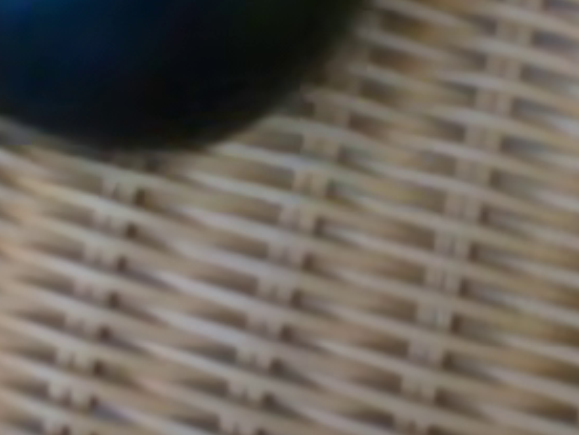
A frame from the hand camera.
Question: Please report the distance between the lens and the spot at <332, 415>. No need to be exact.
Answer: Its depth is about 18 centimetres.

Question: Looking at this photo, what's the depth of the spot at <147, 343>? No need to be exact.
Answer: The camera is 18 centimetres from the spot at <147, 343>.

Question: Would the spot at <487, 26> be more than 8 centimetres from the camera in this shot?
Answer: Yes

Question: what is distance of the spot at <68, 169> to the camera
No need to be exact.
Answer: 18 centimetres or so.

Question: How far off is the spot at <487, 26> from the spot at <332, 219>? No need to be exact.
Answer: Roughly 3 centimetres.

Question: Say the depth of the spot at <244, 358>. No need to be exact.
Answer: Depth: 18 centimetres.

Question: Would you say the spot at <212, 419> lies more than 40 centimetres from where the camera is?
Answer: No

Question: how far away is the spot at <332, 219> from the camera in this shot
No need to be exact.
Answer: Approximately 18 centimetres.

